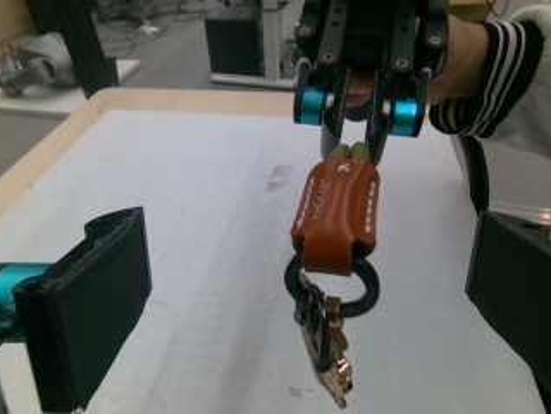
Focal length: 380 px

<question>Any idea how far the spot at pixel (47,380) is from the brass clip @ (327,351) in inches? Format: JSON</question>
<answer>{"result_in": 2.8}</answer>
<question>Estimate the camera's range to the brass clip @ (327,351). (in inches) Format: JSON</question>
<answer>{"result_in": 4.2}</answer>
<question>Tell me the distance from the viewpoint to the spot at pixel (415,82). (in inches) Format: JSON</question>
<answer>{"result_in": 6.7}</answer>
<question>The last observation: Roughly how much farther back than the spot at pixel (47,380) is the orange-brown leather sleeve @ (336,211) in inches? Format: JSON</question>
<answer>{"result_in": 1.6}</answer>
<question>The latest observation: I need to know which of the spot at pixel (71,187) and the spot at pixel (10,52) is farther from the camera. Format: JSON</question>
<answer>{"result": "spot at pixel (10,52)"}</answer>
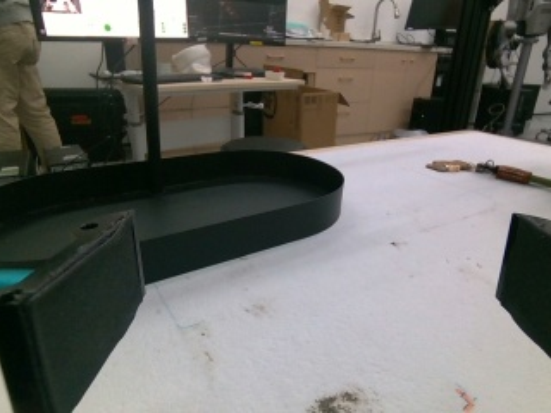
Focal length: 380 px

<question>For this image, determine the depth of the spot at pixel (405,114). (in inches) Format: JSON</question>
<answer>{"result_in": 131.2}</answer>
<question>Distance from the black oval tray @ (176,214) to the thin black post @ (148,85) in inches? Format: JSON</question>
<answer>{"result_in": 4.4}</answer>
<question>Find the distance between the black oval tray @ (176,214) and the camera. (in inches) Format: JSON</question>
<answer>{"result_in": 12.8}</answer>
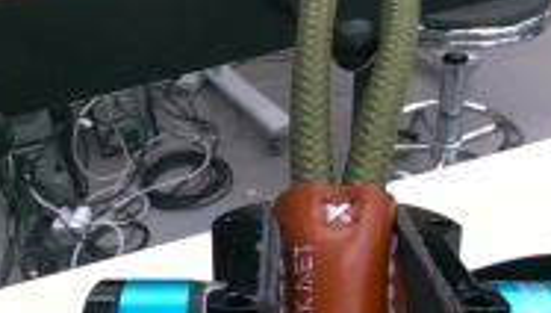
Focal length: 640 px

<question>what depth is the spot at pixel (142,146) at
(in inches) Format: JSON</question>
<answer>{"result_in": 64.6}</answer>
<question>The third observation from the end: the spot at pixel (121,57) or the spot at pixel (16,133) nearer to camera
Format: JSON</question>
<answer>{"result": "spot at pixel (16,133)"}</answer>
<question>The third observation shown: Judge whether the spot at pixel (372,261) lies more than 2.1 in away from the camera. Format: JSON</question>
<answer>{"result": true}</answer>
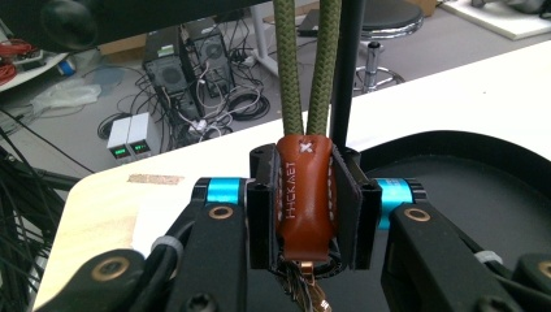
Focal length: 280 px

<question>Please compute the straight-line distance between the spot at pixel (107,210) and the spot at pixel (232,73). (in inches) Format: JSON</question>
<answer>{"result_in": 52.6}</answer>
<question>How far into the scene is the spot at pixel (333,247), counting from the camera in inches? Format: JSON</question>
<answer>{"result_in": 3.4}</answer>
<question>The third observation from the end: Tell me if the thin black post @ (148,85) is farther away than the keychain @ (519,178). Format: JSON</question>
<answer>{"result": false}</answer>
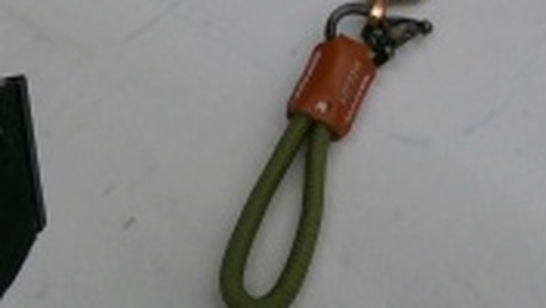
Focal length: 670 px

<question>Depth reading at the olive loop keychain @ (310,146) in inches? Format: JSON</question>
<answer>{"result_in": 8.7}</answer>
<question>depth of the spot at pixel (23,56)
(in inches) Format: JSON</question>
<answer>{"result_in": 10.2}</answer>
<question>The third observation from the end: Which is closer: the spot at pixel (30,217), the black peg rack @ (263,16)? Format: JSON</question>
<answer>{"result": "black peg rack @ (263,16)"}</answer>
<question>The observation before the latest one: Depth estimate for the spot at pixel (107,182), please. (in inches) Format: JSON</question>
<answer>{"result_in": 12.7}</answer>
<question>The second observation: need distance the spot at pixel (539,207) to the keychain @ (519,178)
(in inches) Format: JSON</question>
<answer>{"result_in": 3.0}</answer>
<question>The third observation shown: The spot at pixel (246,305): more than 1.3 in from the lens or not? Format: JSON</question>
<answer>{"result": true}</answer>
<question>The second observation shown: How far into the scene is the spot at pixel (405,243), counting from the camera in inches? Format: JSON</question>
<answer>{"result_in": 11.2}</answer>
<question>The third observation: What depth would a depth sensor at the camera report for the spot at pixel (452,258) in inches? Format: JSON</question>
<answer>{"result_in": 3.4}</answer>
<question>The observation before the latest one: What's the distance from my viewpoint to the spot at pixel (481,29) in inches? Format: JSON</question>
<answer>{"result_in": 70.6}</answer>
